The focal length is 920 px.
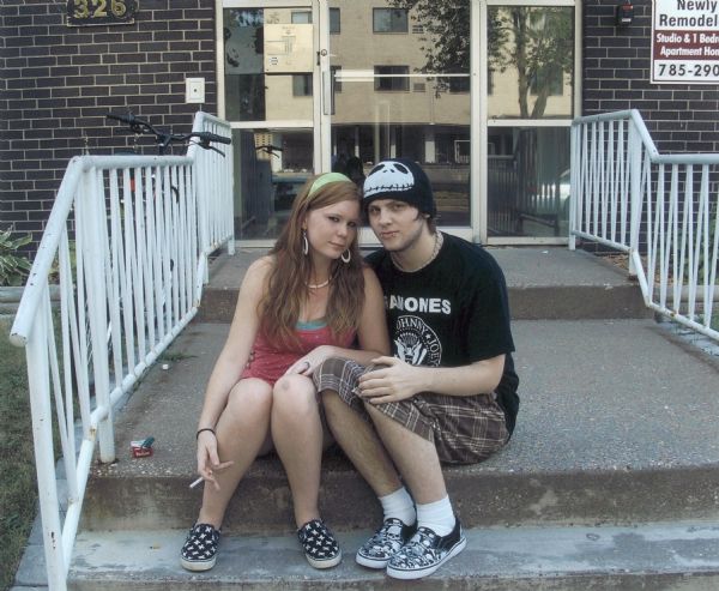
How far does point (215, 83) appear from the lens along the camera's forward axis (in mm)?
6426

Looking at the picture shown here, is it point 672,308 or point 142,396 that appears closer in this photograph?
point 142,396

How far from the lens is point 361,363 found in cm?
278

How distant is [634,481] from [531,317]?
2.20m

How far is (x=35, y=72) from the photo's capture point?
21.1 ft

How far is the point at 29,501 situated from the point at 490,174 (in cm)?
436

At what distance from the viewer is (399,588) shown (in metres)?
2.56

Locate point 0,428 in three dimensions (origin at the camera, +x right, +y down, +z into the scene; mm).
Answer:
(-1435, 532, 3684)

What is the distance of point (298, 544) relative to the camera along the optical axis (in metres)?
2.80

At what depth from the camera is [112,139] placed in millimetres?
6480

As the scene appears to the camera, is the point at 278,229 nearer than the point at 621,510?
No

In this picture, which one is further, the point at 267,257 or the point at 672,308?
the point at 672,308

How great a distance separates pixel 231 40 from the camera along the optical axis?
6492mm

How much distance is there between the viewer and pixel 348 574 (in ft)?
8.50

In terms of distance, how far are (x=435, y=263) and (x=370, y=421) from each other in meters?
0.53

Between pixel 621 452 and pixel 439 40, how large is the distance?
422cm

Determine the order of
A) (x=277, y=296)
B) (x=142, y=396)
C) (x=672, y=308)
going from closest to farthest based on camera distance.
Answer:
(x=277, y=296)
(x=142, y=396)
(x=672, y=308)

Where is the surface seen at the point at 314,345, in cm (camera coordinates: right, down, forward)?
(-14, 16, 287)

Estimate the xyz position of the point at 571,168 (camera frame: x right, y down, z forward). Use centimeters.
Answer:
(145, -87, 633)

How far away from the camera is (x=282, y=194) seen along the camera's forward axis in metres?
6.66

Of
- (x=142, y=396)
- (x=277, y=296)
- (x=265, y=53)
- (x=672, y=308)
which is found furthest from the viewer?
(x=265, y=53)

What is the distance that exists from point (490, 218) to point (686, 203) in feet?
8.06

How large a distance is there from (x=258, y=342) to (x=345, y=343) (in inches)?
11.2
